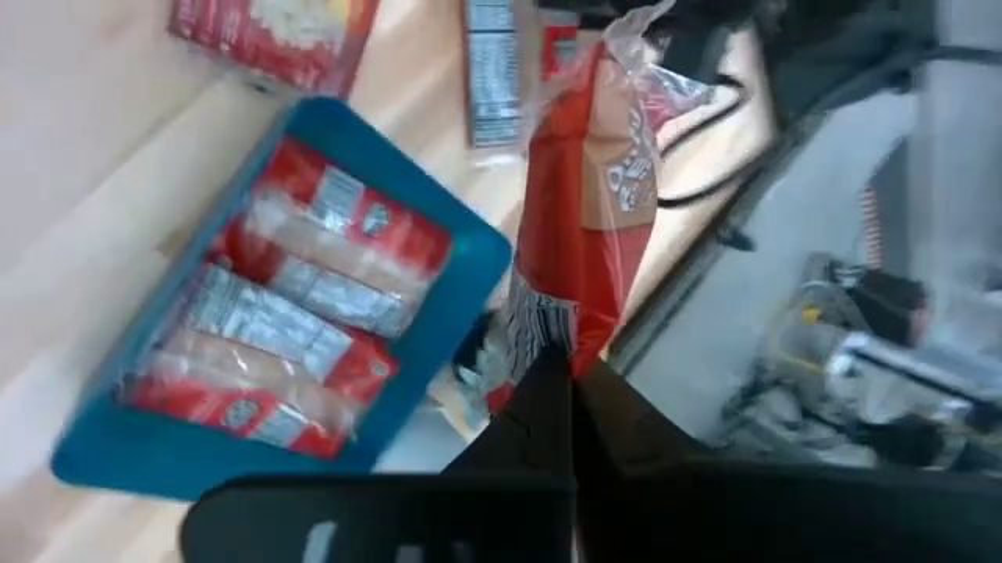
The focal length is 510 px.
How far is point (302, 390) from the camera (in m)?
0.362
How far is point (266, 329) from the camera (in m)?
0.333
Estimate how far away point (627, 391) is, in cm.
8.2
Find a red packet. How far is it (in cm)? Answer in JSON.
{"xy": [587, 186], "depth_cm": 9.6}
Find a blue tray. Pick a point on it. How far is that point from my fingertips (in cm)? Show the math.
Where the fingertips would meet: pixel (553, 370), depth ≈ 10.9 cm
Blue tray: pixel (94, 454), depth ≈ 30.3 cm
Forward = object depth − fingertip depth = 30.3 − 10.9 = 19.4 cm
Right of the fingertips ≈ -25.8 cm
Down from the fingertips ≈ 8.5 cm
Straight-line distance = √(forward² + right² + down²) = √(19.4² + (-25.8)² + 8.5²) = 33.4 cm
